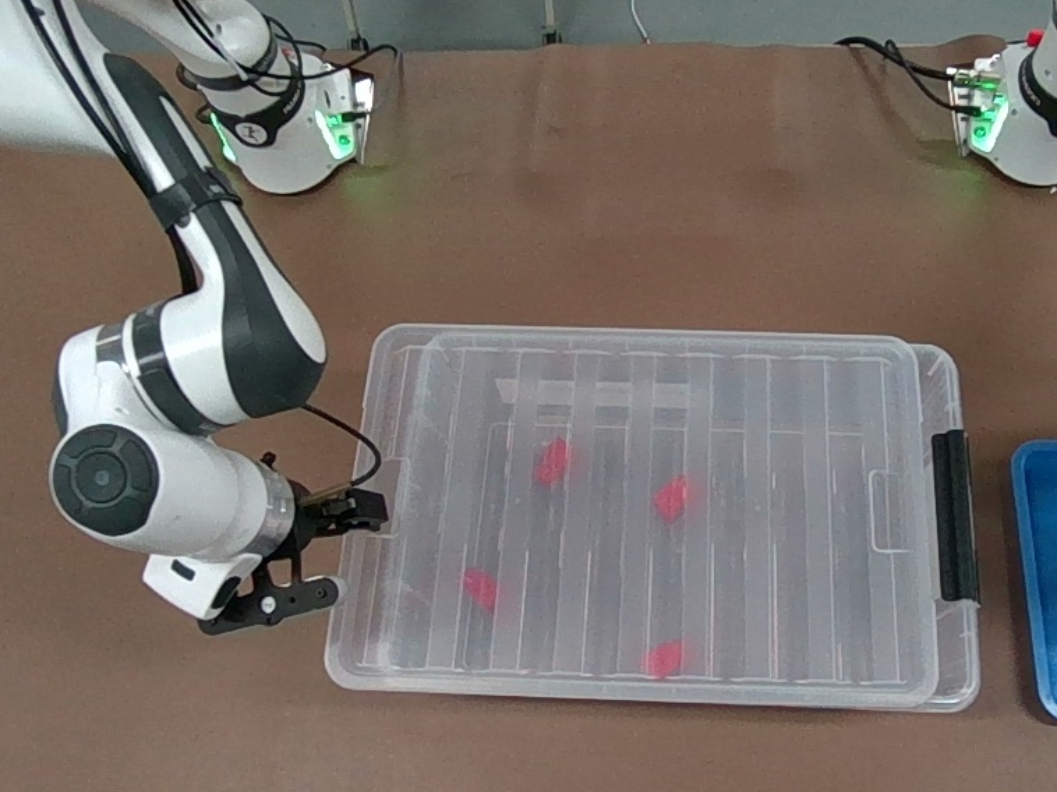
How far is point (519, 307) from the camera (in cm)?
123.4
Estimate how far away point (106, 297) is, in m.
1.25
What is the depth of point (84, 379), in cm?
60.6
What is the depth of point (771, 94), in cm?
133.9
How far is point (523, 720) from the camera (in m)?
1.04
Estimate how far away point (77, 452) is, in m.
0.57
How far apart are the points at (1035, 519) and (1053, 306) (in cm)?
31.1
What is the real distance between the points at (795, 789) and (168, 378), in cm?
74.7
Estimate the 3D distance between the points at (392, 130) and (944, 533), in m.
0.97
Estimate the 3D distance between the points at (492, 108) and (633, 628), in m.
0.85
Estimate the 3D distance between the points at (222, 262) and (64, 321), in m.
0.80
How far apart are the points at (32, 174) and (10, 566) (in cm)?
58.7
